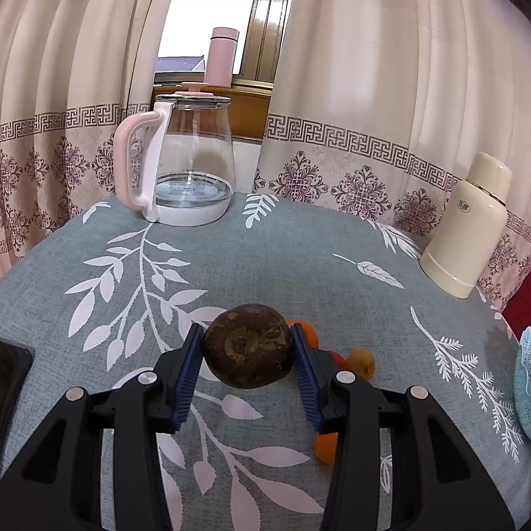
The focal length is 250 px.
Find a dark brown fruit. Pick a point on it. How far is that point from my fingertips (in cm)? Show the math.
Where the fingertips would meet: pixel (244, 333), depth ≈ 13.1 cm
Dark brown fruit: pixel (248, 345), depth ≈ 10.5 cm
Forward = object depth - fingertip depth = 10.5 - 13.1 = -2.6 cm
Right of the fingertips ≈ 0.2 cm
Down from the fingertips ≈ -0.1 cm
Total distance = √(forward² + right² + down²) = √((-2.6)² + 0.2² + (-0.1)²) = 2.6 cm
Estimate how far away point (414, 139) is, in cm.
42.0
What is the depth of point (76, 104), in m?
0.383
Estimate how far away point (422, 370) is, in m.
0.192
